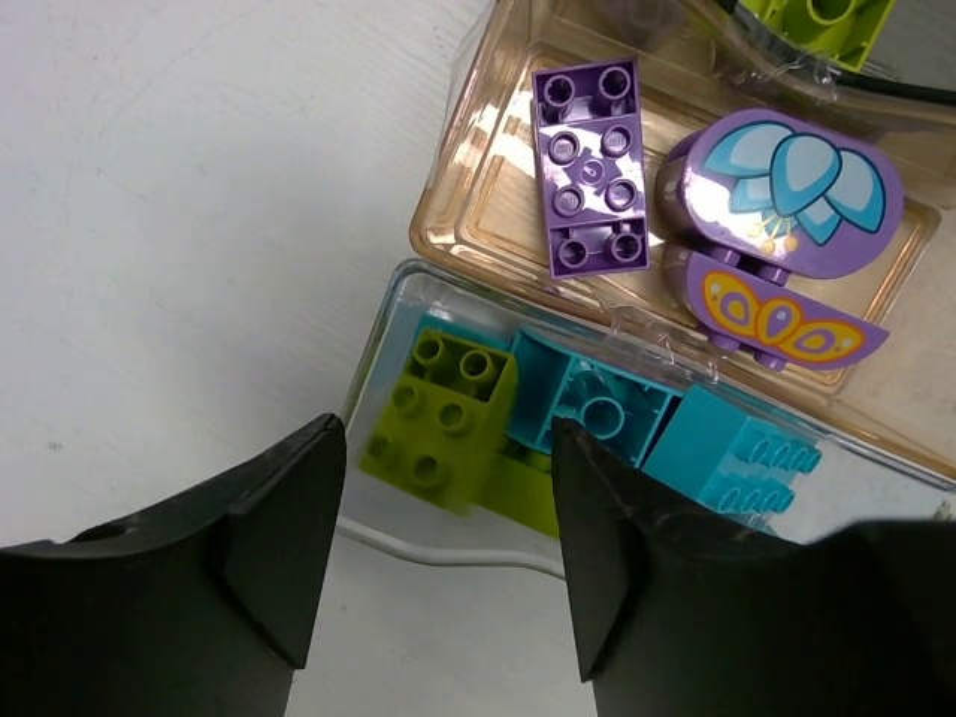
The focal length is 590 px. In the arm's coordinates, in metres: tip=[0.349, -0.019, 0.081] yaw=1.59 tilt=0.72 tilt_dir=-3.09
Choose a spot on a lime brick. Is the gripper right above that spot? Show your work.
Lime brick: pixel (444, 420)
Spot straight below the gripper: (450, 411)
Gap right in the picture: about -0.002 m
Gap up in the picture: about -0.003 m
Picture right, in the arm's axes = (cos(yaw), sin(yaw)) = (cos(1.59), sin(1.59)) = (-0.019, 1.000)
Picture up, in the arm's axes = (-sin(yaw), cos(yaw)) = (-1.000, -0.019)
Move = gap right * picture right + gap up * picture up = -0.002 * (-0.019, 1.000) + (-0.003) * (-1.000, -0.019) = (0.003, -0.002) m
New position = tip + move = (0.349, -0.019) + (0.003, -0.002) = (0.352, -0.021) m
Distance to move = sqrt(0.003^2 + (-0.002)^2) = 0.004 m
Lined up (within 0.02 m)? 0.004 < 0.02, so yes
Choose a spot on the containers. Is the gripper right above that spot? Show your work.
Containers: pixel (481, 165)
Spot straight below the gripper: (450, 411)
Gap right in the picture: about 0.007 m
Gap up in the picture: about 0.075 m
Picture right, in the arm's axes = (cos(yaw), sin(yaw)) = (cos(1.59), sin(1.59)) = (-0.019, 1.000)
Picture up, in the arm's axes = (-sin(yaw), cos(yaw)) = (-1.000, -0.019)
Move = gap right * picture right + gap up * picture up = 0.007 * (-0.019, 1.000) + 0.075 * (-1.000, -0.019) = (-0.075, 0.006) m
New position = tip + move = (0.349, -0.019) + (-0.075, 0.006) = (0.274, -0.013) m
Distance to move = sqrt((-0.075)^2 + 0.006^2) = 0.075 m
Lined up (within 0.02 m)? 0.075 >= 0.02, so no
